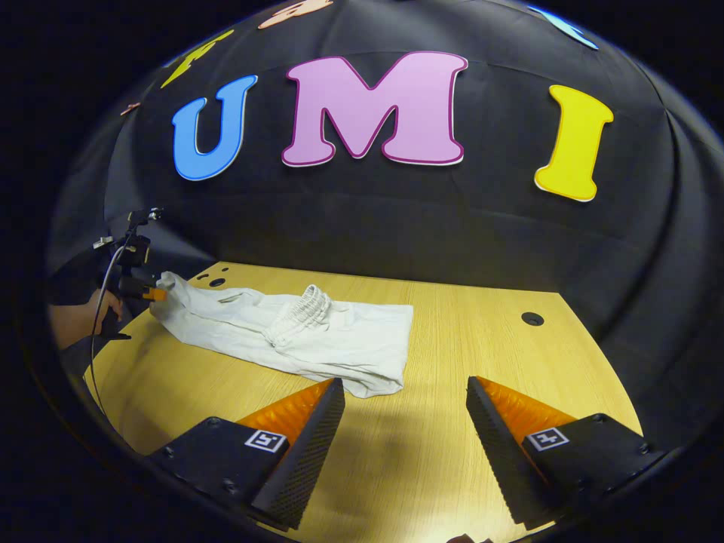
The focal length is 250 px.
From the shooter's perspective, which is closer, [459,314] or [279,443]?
[279,443]

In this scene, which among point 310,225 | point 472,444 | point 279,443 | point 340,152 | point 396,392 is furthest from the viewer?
point 310,225

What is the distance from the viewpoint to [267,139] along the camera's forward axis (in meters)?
0.44

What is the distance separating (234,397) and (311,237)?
445mm

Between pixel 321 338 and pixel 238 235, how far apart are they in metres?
0.46

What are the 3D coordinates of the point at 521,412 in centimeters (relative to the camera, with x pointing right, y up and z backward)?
(7.2, -7.7, -7.6)

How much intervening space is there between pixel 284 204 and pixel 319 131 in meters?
0.22

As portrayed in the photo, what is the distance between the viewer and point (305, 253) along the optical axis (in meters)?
0.64

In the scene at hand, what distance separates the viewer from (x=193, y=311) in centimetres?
51.2

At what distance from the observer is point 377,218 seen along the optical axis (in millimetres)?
515

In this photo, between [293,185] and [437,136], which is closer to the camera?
[437,136]

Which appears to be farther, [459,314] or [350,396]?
[459,314]

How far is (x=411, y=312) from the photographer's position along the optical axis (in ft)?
1.58

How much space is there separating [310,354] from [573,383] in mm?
455

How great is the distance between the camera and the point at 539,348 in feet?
1.11

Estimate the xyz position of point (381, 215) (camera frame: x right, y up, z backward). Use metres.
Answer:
(0.041, 0.138, -0.507)

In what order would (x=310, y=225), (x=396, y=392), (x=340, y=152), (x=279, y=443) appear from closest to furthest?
(x=279, y=443) < (x=396, y=392) < (x=340, y=152) < (x=310, y=225)

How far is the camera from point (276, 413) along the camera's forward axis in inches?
3.81

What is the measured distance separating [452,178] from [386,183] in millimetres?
133

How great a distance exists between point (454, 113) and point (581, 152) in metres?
0.28

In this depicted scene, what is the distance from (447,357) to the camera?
0.36 meters

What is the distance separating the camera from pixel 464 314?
470 mm

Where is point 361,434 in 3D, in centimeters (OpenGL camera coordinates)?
(-1.0, -23.3, -24.2)
